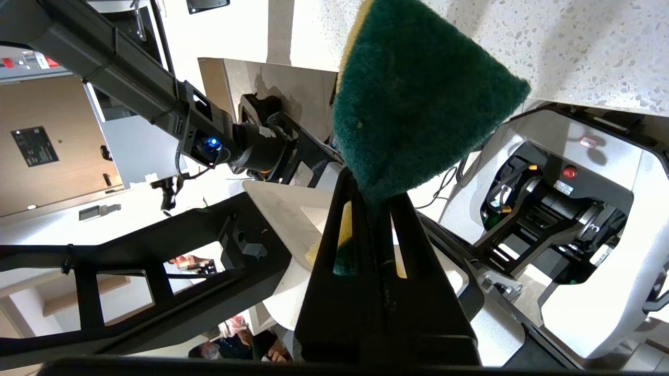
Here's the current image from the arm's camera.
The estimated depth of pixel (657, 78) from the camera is 192 mm.
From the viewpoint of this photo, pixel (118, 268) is 268 mm away.
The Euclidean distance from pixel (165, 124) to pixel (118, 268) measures 284 mm.
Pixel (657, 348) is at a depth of 942 mm.
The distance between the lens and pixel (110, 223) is 3193 mm.
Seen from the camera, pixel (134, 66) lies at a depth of 416 mm.
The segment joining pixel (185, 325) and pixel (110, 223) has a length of 3596 mm.
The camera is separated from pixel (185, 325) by 230 mm.
